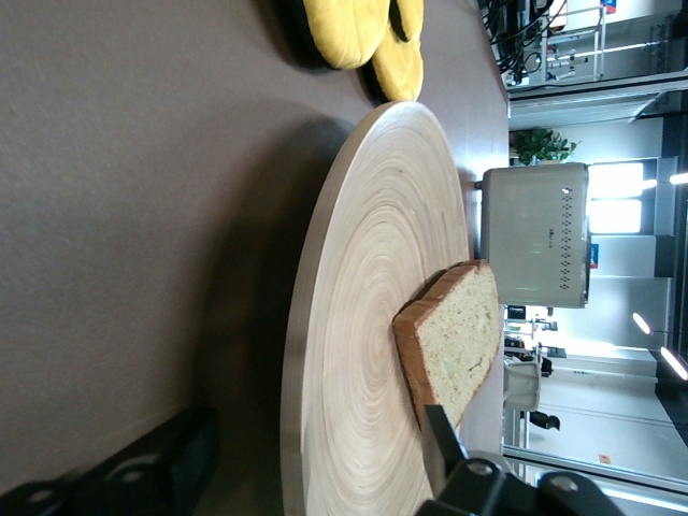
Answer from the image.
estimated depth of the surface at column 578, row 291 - 26.1 inches.
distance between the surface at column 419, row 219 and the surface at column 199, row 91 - 8.2 inches.
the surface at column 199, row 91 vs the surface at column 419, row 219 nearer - The surface at column 199, row 91.
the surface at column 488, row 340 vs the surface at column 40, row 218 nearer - The surface at column 40, row 218.
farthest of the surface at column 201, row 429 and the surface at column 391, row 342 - The surface at column 391, row 342.
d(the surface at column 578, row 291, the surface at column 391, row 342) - 19.6 inches.
